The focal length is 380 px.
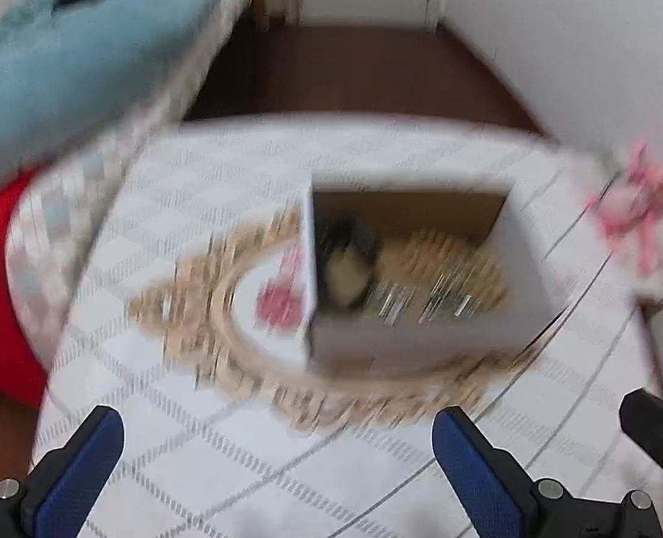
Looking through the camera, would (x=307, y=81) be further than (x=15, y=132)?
Yes

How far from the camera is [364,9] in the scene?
6.133 ft

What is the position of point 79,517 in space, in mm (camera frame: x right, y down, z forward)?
(-57, 58, 59)

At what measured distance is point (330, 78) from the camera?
1442mm

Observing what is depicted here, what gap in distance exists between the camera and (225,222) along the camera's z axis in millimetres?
347

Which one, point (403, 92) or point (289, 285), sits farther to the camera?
point (403, 92)

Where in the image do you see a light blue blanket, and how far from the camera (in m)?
(15, 84), 0.288 m

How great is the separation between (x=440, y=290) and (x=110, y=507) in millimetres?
308

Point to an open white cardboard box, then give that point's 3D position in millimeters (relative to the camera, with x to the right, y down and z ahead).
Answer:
[420,337], at (58, 43, 234)

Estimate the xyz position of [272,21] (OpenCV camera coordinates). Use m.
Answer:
(-0.290, -1.503, 1.896)

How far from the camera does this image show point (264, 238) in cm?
33.7

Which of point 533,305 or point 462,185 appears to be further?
point 462,185

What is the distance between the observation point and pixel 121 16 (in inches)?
16.61

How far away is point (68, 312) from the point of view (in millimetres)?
284

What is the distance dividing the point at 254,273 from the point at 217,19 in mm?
850

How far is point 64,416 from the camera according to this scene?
225mm

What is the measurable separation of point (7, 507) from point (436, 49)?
2216 millimetres

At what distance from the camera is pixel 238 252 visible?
0.327 m

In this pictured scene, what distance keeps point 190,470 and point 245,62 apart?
5.816 ft
